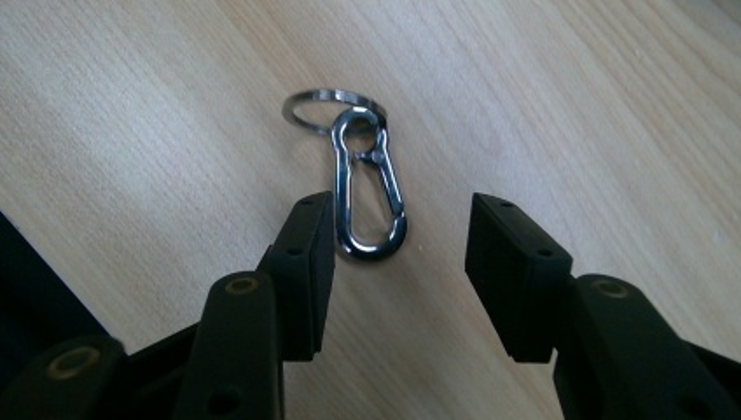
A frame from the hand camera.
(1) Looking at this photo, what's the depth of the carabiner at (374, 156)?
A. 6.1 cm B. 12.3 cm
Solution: B
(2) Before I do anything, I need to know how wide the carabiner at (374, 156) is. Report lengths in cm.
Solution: 2.0 cm
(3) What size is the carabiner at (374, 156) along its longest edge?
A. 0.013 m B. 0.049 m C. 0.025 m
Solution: B
